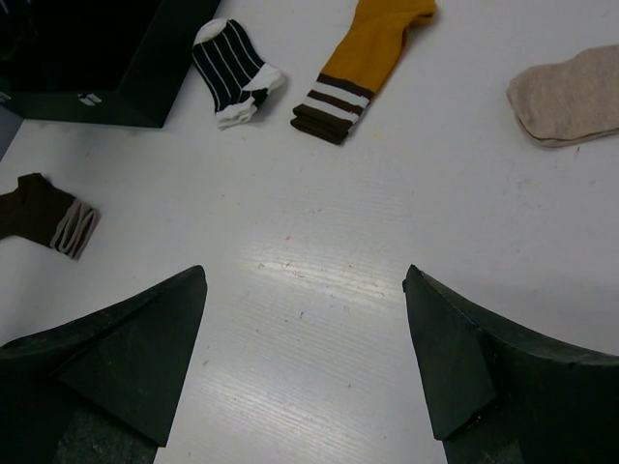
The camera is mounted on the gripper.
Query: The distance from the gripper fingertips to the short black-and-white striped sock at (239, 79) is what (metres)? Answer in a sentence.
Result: The short black-and-white striped sock at (239, 79) lies roughly 0.402 metres from the fingertips.
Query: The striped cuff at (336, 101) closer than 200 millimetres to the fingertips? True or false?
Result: False
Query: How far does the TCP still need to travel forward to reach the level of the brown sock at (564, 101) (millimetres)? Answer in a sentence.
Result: Only counting the approach direction, the brown sock at (564, 101) is forward of the fingertip plane by 205 millimetres.
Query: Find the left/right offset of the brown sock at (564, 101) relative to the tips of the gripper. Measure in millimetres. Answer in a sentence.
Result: Centering the tool tip on the brown sock at (564, 101) calls for a sideways translation of 211 millimetres right.
